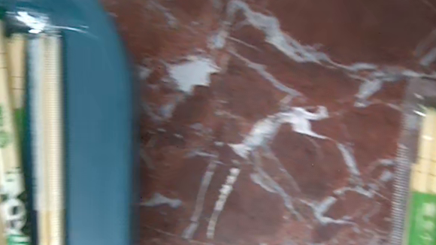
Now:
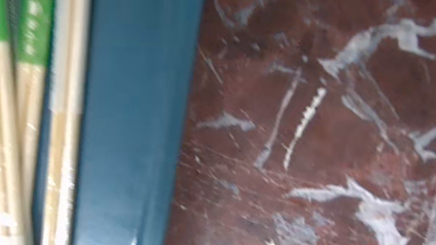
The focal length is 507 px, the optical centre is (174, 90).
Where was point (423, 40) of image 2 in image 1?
[313, 123]
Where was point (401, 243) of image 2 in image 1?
out of view
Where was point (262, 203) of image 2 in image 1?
out of view
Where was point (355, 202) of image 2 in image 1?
out of view
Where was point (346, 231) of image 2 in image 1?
out of view
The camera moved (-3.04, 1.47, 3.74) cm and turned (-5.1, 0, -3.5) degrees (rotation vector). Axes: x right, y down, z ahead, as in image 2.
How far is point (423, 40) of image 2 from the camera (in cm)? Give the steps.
Same point in image 1: (313, 123)
Lens distortion: small
Corrected for the turn = (313, 123) rotated by (5.1, 0, 3.5) degrees = (312, 86)
Shift in x = 312 − 423 = -111 px
Pixels from centre = 312 − 174 = 138 px
Depth = (focal length × move right − pixels from centre × move ahead) ÷ shift = (507 × (-3.04) − 138 × 3.74) ÷ (-111) = (-1541.28 − 516.12) ÷ (-111) = -2057.4 ÷ (-111) = 18.5 cm
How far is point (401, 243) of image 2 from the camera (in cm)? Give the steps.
Same point in image 1: out of view, so can't triangulate
Depth by eye ≈ 18.9 cm
